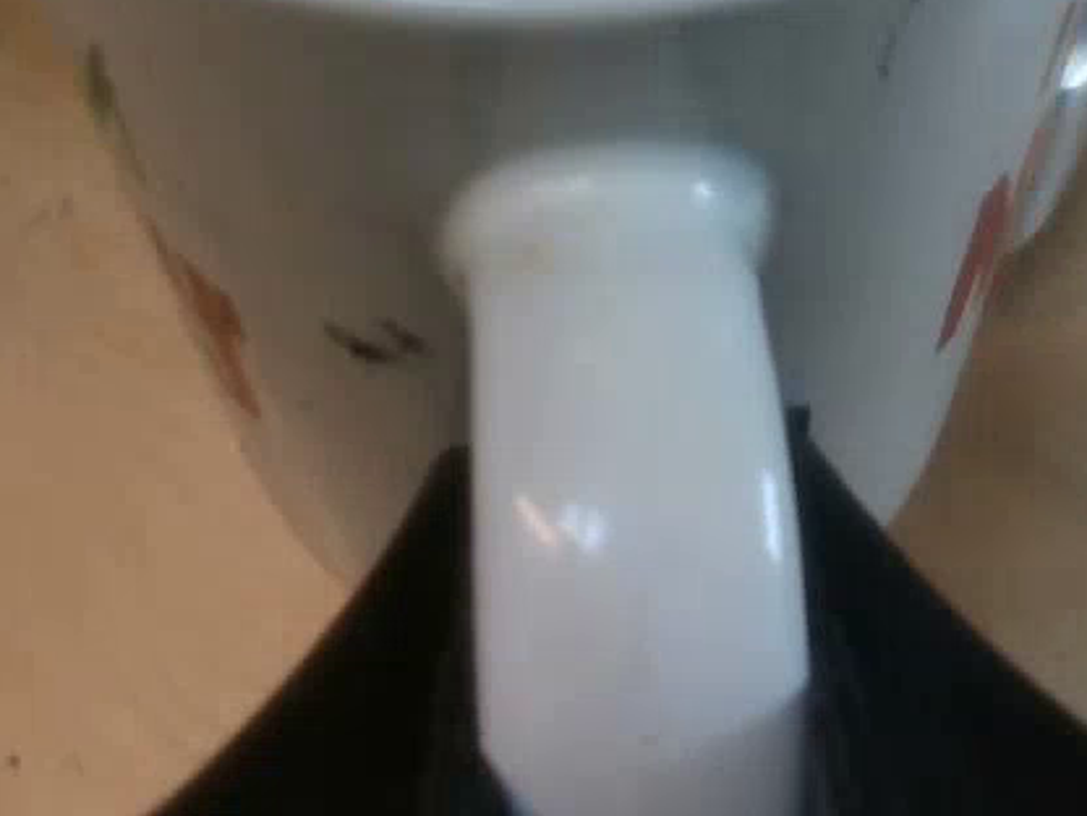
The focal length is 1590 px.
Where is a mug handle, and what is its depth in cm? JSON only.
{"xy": [641, 623], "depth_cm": 7.6}
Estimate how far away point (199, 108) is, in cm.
10.0
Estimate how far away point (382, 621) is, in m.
0.078
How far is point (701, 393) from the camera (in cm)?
8.5
